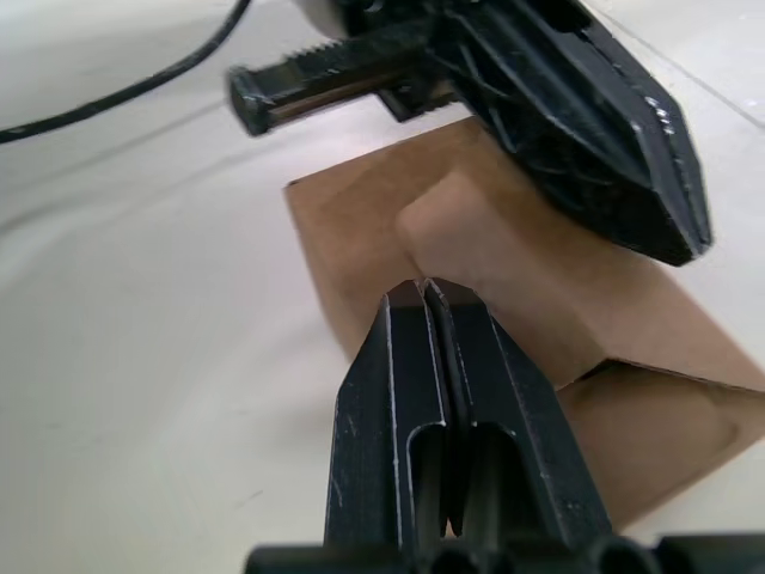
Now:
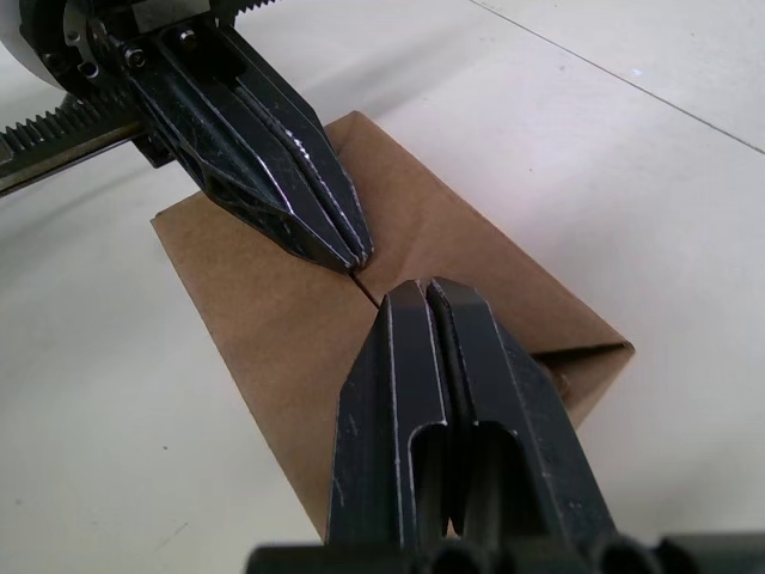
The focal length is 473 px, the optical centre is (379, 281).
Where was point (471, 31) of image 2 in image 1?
hidden
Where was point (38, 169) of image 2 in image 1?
moved
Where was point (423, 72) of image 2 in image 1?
hidden
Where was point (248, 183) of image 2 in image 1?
moved
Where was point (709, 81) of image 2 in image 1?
out of view
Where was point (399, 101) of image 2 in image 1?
hidden
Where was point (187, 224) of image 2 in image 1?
[301, 212]
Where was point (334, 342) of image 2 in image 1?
hidden
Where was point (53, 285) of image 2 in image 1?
[126, 239]
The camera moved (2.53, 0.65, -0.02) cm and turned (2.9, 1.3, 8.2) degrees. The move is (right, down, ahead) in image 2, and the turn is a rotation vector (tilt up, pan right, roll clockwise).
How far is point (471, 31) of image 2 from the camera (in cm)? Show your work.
In image 1: hidden, so can't triangulate
Estimated depth: about 29.8 cm
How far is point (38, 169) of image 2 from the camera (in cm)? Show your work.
In image 1: it moved, so can't triangulate
Estimated depth: about 11.8 cm
